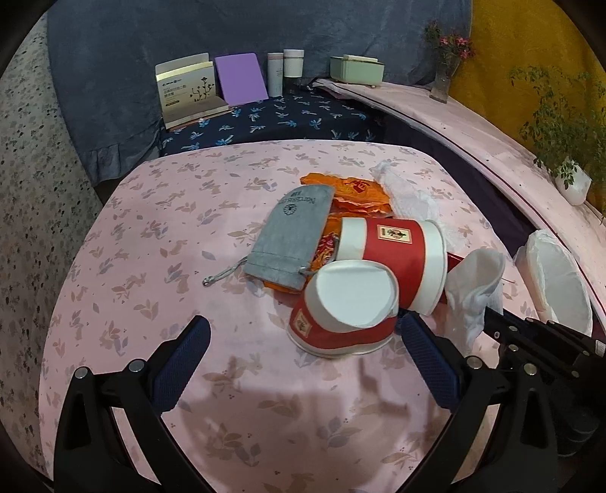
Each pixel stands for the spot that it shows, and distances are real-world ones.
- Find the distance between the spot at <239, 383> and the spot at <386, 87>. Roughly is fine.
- 43 inches
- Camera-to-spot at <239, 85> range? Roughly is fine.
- 27 inches
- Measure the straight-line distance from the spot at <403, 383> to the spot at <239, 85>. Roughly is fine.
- 37 inches
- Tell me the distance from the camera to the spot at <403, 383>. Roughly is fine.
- 6 inches
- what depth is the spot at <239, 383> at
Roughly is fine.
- 6 inches
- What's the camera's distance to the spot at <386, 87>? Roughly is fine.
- 31 inches
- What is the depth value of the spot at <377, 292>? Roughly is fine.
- 5 inches
